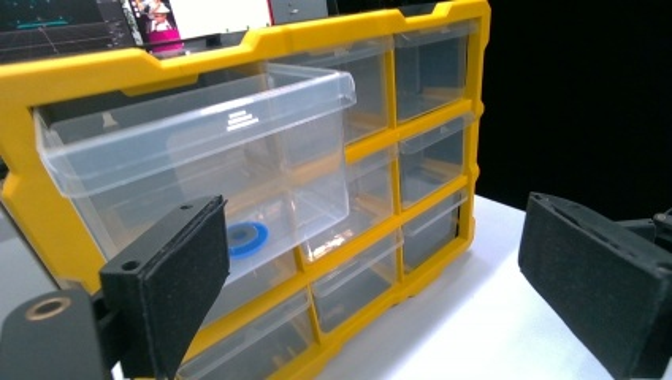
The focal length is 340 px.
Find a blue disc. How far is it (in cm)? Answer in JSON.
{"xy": [246, 233], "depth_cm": 16.2}
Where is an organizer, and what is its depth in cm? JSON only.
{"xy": [336, 160], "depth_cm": 18.1}
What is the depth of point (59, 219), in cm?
16.6
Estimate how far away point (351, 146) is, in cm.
28.2
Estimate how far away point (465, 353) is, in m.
0.314
